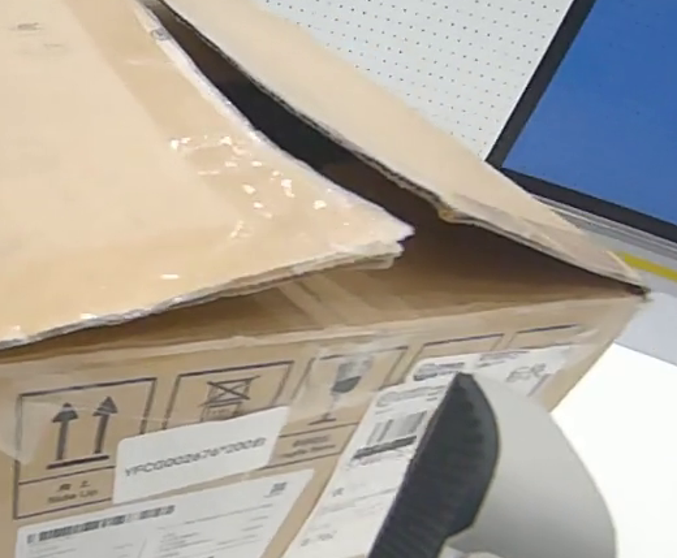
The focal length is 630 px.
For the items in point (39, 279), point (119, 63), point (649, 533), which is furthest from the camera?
point (649, 533)

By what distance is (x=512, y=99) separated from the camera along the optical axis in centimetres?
250.9

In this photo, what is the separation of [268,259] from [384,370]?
6.4cm

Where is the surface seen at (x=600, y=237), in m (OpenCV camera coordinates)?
(0.937, -0.125, 2.664)

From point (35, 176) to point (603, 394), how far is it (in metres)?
0.446

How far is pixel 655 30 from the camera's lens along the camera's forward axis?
2.387 metres

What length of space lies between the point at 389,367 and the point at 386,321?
2.0 centimetres

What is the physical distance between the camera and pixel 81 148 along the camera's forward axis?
172 millimetres

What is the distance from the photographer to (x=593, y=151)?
260.1 centimetres

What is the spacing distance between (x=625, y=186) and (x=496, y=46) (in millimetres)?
726

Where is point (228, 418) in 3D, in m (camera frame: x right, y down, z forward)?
(-0.030, 0.040, 0.171)

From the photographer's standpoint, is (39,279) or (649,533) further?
(649,533)

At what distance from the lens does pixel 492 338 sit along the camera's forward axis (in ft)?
0.709

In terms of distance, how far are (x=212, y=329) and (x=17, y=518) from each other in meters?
0.077

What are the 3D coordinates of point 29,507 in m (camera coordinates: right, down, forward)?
(-0.082, 0.063, 0.151)

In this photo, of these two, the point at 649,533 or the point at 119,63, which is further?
the point at 649,533

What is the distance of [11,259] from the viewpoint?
13.2cm

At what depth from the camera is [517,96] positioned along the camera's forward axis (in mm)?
2497

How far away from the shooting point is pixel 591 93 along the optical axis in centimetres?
249.1

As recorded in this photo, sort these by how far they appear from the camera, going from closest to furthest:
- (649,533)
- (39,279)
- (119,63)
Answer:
(39,279) < (119,63) < (649,533)

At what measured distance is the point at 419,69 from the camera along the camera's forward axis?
244.2 centimetres

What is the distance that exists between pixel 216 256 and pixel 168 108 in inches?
2.94

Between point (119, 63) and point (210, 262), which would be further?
point (119, 63)
